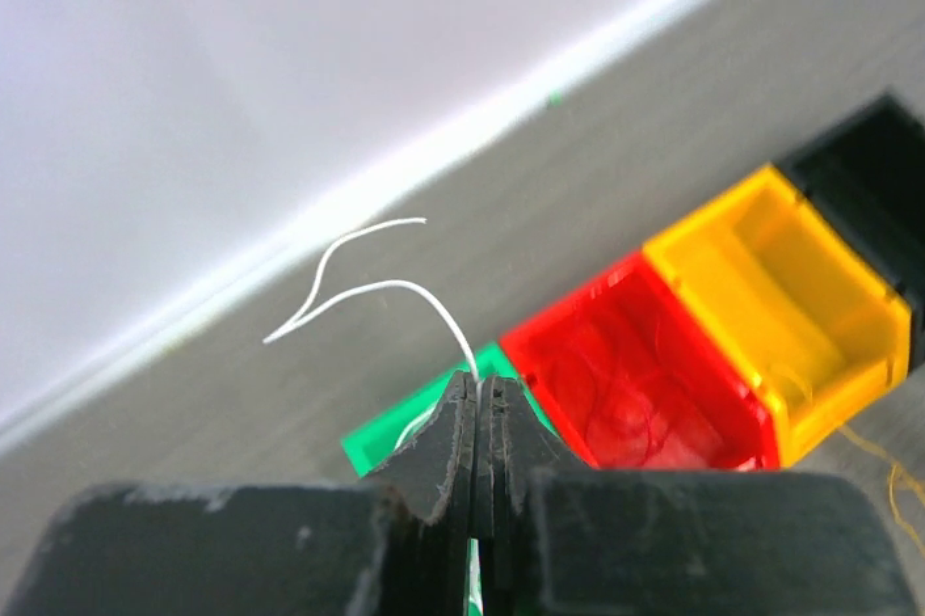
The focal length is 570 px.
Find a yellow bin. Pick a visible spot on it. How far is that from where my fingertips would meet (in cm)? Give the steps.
Where the fingertips would meet: pixel (485, 385), depth ≈ 14.9 cm
Yellow bin: pixel (804, 317), depth ≈ 45.7 cm
Forward = object depth − fingertip depth = 45.7 − 14.9 = 30.8 cm
Right of the fingertips ≈ 25.2 cm
Down from the fingertips ≈ -1.7 cm
Straight-line distance = √(forward² + right² + down²) = √(30.8² + 25.2² + (-1.7)²) = 39.8 cm
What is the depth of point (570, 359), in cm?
45.4
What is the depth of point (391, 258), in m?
0.489
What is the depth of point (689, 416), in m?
0.437
